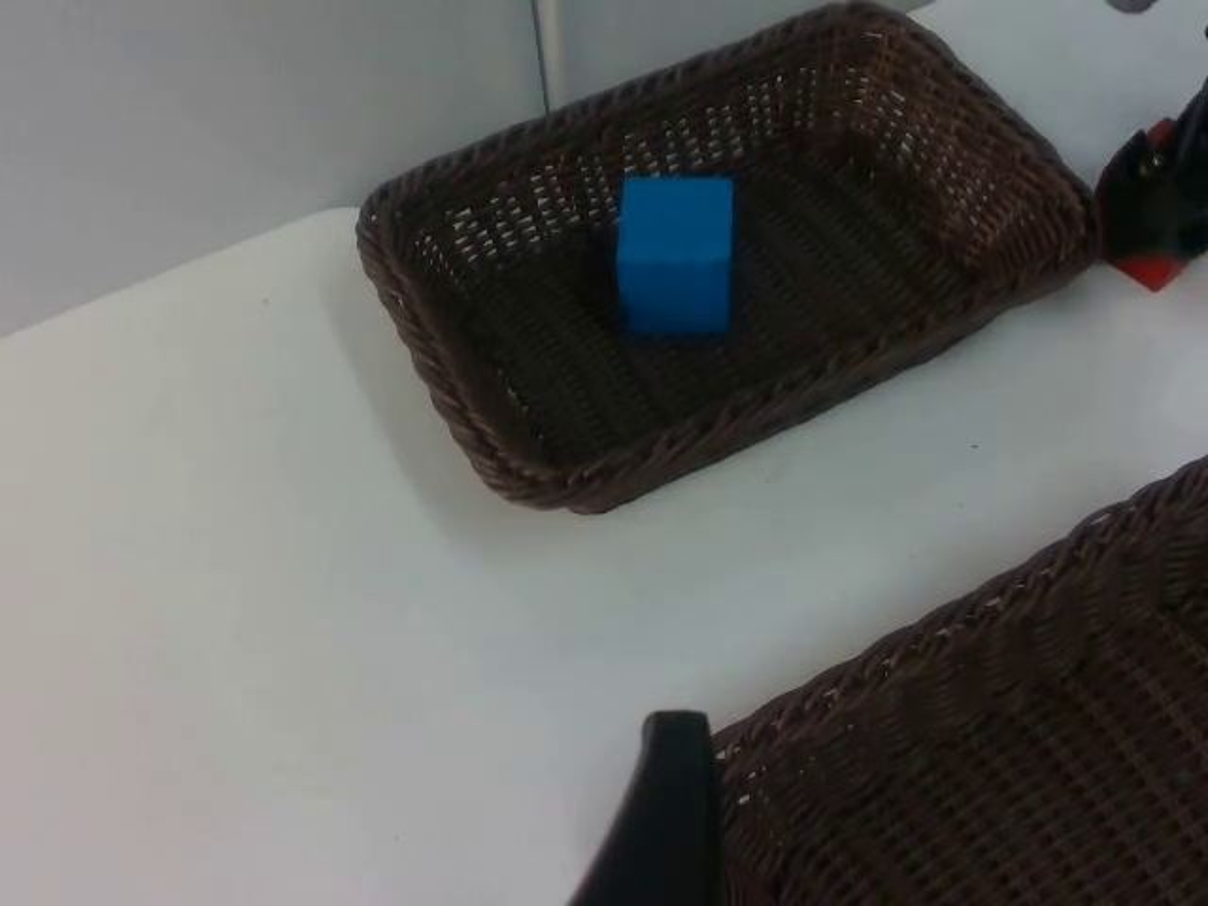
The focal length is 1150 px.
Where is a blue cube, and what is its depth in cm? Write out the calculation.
Position in the image: (676, 221)
Endpoints: (675, 178), (675, 333)
Size in pixels = 333 - 178 = 155 px
Real size ~ 6.8 cm
Distance from the camera = focal length * real size / size in pixels = 1150 * 6.8 / 155 = 50.5 cm
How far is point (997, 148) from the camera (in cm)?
52.8
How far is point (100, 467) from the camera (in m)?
0.54
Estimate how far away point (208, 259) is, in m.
0.60
